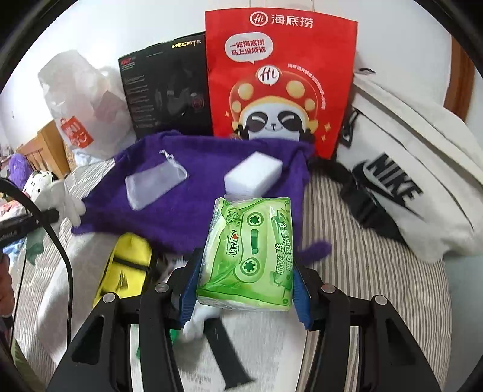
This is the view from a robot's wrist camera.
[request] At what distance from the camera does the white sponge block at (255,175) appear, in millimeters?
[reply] 253 millimeters
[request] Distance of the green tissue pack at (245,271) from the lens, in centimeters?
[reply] 9.4 centimeters
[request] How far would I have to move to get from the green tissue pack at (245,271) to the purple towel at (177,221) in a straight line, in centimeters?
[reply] 17.4 centimeters
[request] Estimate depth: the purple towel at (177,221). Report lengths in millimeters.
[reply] 241 millimeters
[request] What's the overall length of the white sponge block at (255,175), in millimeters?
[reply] 88 millimeters
